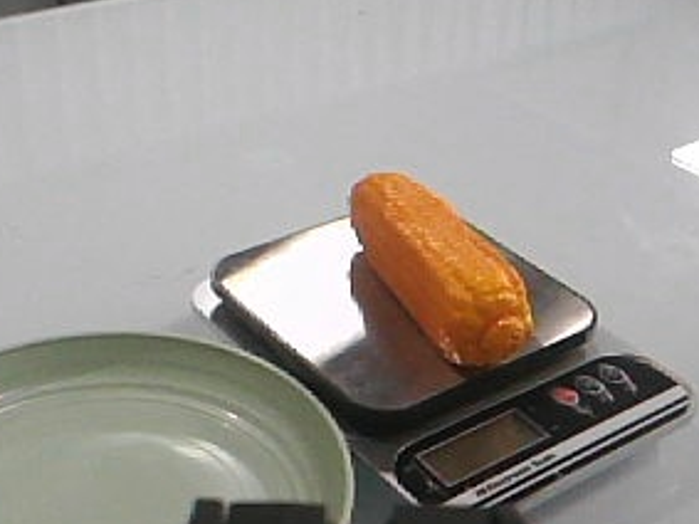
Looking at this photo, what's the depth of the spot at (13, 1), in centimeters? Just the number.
122.2
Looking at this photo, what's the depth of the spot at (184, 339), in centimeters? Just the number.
52.7
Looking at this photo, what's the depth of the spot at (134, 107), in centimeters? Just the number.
81.2
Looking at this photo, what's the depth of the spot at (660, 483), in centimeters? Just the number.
50.3
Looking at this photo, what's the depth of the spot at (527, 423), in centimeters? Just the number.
49.5
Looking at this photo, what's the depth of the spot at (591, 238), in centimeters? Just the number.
67.8
